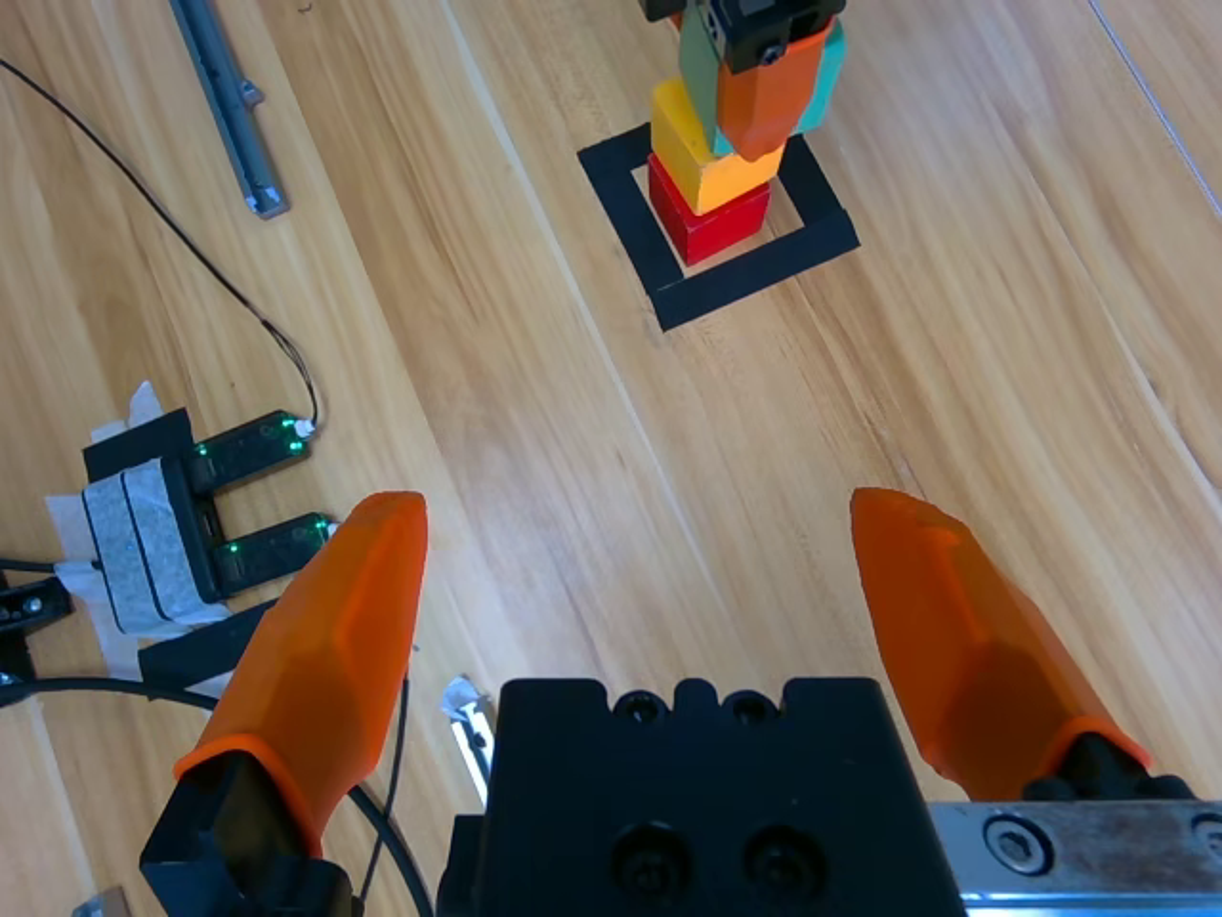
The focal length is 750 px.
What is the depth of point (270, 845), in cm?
8.4
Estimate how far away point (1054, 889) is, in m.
0.069
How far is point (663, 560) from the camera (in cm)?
34.2
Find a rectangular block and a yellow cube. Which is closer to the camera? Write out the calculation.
Rectangular block: pixel (697, 237), depth ~ 33.2 cm
Yellow cube: pixel (711, 180), depth ~ 29.1 cm
Depths: 29.1 < 33.2
Answer: yellow cube
